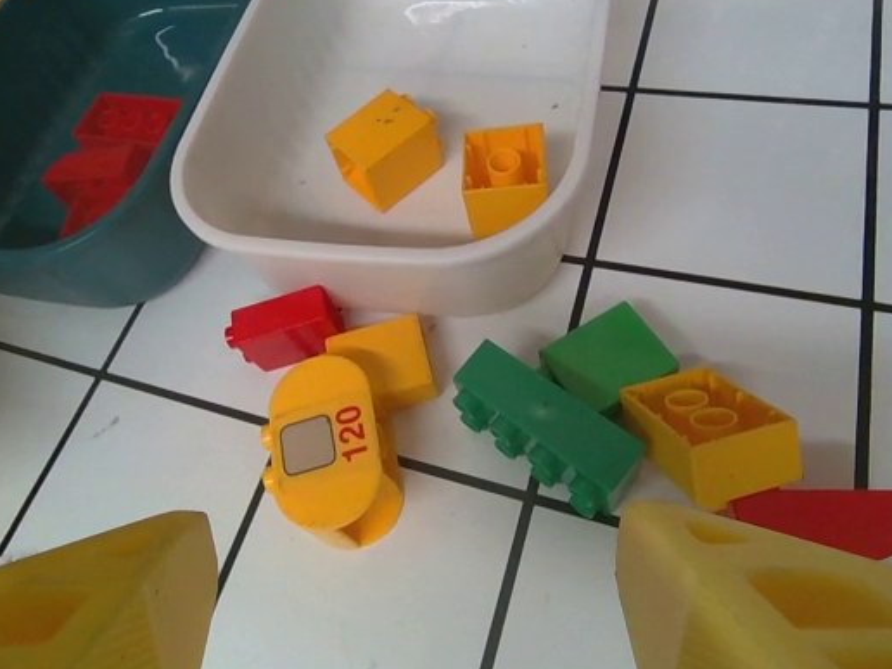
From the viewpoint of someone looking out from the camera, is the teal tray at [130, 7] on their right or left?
left
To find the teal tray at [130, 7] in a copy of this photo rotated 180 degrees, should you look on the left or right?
right
